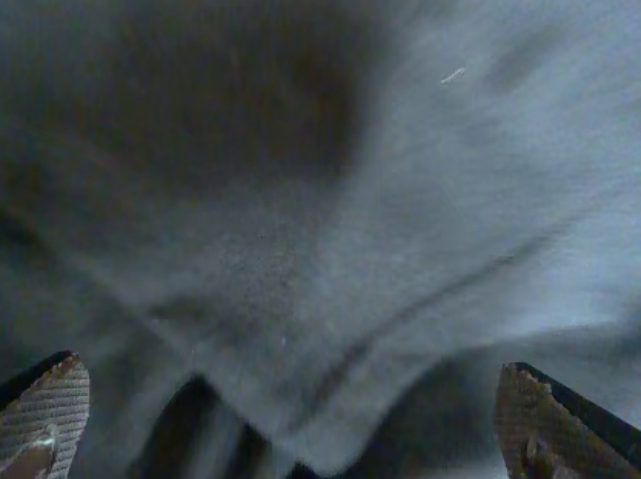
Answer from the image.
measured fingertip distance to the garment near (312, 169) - 5 centimeters.
